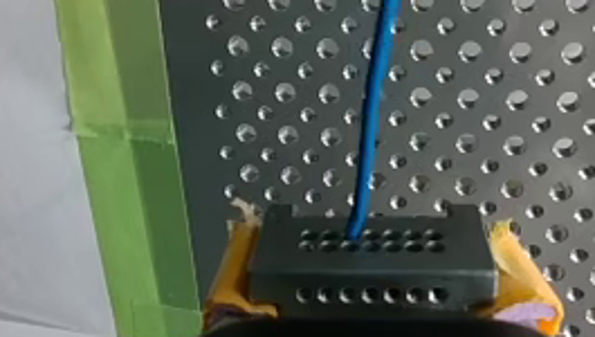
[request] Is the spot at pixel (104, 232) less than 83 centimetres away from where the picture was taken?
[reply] Yep
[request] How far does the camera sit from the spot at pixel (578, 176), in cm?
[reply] 27.6 centimetres
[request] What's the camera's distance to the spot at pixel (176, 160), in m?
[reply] 0.327 metres
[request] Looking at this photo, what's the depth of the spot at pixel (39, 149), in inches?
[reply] 13.7 inches
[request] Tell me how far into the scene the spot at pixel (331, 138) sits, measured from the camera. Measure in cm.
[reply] 30.3 centimetres
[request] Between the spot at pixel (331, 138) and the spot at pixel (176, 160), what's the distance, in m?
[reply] 0.077 metres
